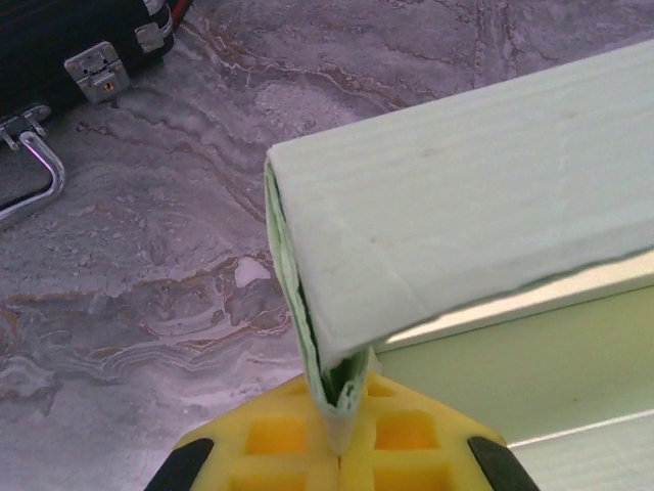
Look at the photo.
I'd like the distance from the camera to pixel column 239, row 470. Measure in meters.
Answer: Maybe 0.057 meters.
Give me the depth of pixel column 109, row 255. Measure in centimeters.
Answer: The depth is 23.9 centimeters.
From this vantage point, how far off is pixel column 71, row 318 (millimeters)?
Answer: Roughly 229 millimeters from the viewpoint.
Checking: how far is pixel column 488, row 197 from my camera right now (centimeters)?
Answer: 6.3 centimeters, roughly.
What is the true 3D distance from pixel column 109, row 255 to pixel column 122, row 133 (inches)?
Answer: Somewhere around 3.1 inches.
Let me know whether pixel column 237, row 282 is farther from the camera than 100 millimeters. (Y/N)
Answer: Y.
